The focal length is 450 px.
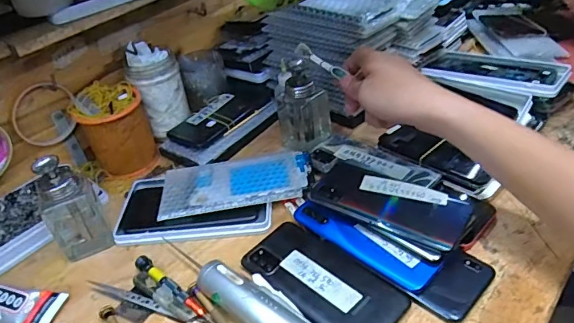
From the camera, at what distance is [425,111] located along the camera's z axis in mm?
413

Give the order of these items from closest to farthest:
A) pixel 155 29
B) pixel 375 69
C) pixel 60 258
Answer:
pixel 375 69, pixel 60 258, pixel 155 29

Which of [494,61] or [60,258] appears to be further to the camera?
[494,61]

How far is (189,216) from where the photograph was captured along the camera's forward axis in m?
0.522

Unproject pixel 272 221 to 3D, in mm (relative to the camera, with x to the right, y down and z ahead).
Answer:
(-16, 68, 509)

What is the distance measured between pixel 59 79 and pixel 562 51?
733 mm

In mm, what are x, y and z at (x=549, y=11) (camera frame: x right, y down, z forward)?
(496, -284, 850)

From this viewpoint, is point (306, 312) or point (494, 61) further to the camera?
point (494, 61)

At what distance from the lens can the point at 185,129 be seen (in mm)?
634

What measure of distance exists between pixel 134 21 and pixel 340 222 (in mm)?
408

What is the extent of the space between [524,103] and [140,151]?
0.506 metres

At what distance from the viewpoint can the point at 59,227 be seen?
0.504 meters

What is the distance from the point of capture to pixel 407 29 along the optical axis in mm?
644

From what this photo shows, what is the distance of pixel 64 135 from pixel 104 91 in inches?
3.43

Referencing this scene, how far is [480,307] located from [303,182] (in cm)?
22.7

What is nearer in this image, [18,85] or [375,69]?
[375,69]

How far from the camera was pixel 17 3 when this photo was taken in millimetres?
501

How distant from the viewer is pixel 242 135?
63.1 centimetres

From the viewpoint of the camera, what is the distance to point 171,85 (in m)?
0.623

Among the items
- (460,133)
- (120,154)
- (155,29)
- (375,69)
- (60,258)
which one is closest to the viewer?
(460,133)

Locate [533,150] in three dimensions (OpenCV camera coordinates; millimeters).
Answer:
(201, -9, 367)

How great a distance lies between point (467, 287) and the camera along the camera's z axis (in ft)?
1.334

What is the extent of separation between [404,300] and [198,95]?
1.435ft
